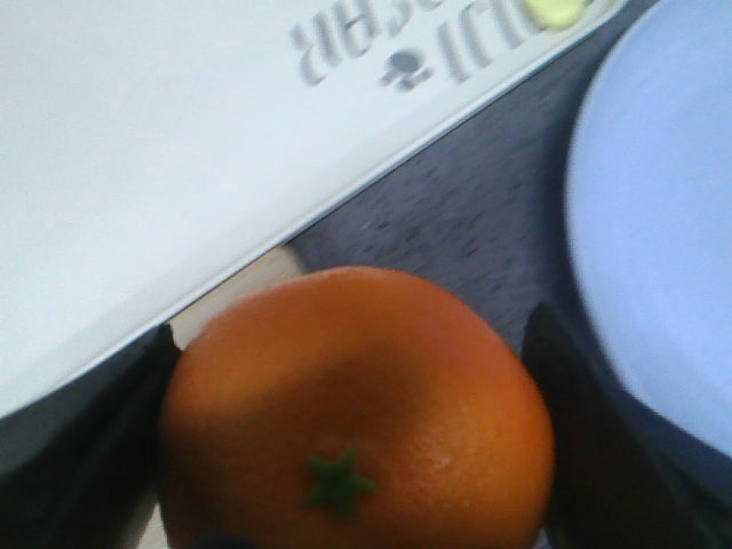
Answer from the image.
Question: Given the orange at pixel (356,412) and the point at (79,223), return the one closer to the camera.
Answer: orange at pixel (356,412)

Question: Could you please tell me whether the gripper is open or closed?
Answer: Open

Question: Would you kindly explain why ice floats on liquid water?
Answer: Ice floats because it is less dense than liquid water.

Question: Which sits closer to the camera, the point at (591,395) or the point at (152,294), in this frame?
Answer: point at (591,395)

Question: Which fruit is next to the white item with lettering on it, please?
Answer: An orange

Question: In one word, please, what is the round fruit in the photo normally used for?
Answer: Eating

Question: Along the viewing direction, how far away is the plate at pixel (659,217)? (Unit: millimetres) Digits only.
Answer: 218

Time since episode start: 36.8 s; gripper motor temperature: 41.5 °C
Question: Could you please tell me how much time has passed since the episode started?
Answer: 36.8 seconds

